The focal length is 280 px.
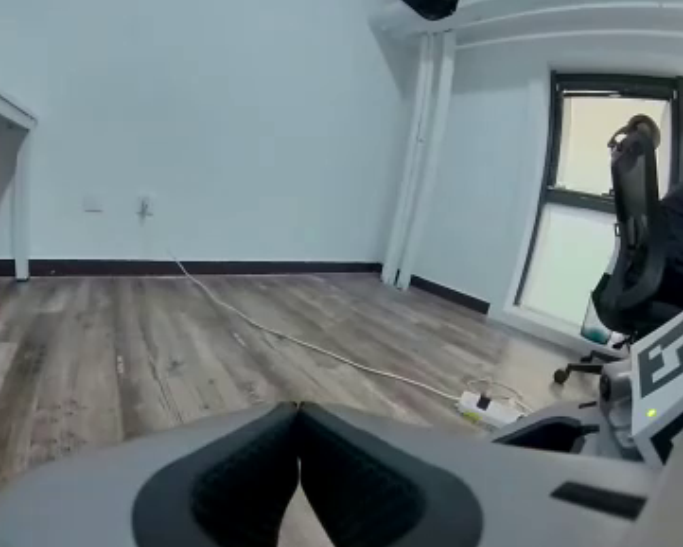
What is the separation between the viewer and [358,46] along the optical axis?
178.1cm

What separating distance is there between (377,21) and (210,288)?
229.5 centimetres

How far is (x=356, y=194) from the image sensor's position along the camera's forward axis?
218.4 centimetres

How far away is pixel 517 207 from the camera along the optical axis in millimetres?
1782

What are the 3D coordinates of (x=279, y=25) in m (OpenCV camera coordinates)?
(-0.324, -1.505, 1.357)

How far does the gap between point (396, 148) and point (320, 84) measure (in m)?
0.918

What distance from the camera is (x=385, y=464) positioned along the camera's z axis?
70 millimetres

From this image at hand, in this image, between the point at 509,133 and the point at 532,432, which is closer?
the point at 532,432

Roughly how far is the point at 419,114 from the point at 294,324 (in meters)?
1.820

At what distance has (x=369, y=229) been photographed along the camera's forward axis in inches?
94.81

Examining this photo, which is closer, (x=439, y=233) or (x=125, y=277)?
(x=125, y=277)

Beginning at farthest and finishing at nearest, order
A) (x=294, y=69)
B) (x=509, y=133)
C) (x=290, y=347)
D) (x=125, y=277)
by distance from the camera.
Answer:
(x=509, y=133) → (x=294, y=69) → (x=125, y=277) → (x=290, y=347)

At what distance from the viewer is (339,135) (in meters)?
1.909

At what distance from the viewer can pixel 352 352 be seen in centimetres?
106.7

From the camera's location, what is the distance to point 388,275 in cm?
231.7

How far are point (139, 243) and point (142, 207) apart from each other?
0.194m

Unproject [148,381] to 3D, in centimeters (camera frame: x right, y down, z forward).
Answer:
(-48.6, 28.9, 61.3)

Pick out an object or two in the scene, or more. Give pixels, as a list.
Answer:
- office chair [634, 194]
